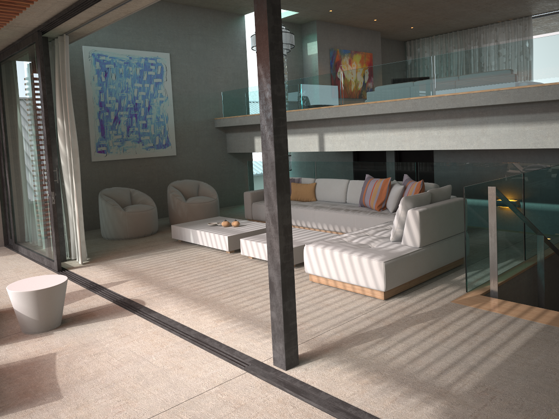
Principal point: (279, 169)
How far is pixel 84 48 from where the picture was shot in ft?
28.0

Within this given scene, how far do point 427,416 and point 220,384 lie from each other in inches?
49.4

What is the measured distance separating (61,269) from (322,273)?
10.9ft

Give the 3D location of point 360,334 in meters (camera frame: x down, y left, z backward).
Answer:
(1.25, -0.61, -3.64)

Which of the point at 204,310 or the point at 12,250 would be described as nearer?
the point at 204,310

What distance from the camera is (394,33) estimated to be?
13991mm

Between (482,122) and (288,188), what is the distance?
4.34 metres

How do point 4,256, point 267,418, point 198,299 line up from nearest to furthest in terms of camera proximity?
point 267,418 < point 198,299 < point 4,256

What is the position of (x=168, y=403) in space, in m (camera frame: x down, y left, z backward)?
(1.39, 0.65, -2.86)

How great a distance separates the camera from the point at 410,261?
4500 millimetres

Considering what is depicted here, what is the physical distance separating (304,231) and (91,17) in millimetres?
3625

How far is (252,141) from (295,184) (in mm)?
2105

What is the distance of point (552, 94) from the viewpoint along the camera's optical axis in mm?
5551

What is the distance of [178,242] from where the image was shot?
23.8 feet

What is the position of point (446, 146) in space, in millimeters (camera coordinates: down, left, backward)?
(-321, -2382, -6869)

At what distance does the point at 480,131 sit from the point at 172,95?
5.95m

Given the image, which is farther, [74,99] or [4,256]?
[74,99]

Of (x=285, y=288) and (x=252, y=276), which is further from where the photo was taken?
(x=252, y=276)

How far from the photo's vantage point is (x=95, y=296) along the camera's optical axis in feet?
16.2

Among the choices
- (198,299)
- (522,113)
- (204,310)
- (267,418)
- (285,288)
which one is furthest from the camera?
(522,113)

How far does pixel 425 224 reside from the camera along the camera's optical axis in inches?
185

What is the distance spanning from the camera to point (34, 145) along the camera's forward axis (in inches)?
245

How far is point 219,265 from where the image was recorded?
5.83 m
